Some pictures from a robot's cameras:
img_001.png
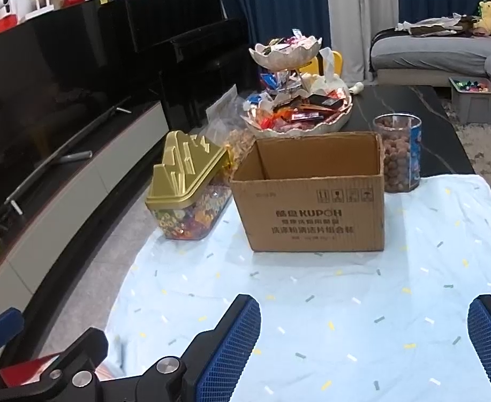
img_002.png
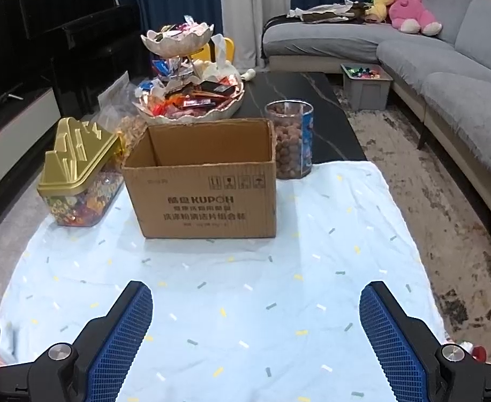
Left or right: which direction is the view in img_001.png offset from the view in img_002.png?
Left
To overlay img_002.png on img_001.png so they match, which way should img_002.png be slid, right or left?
Right
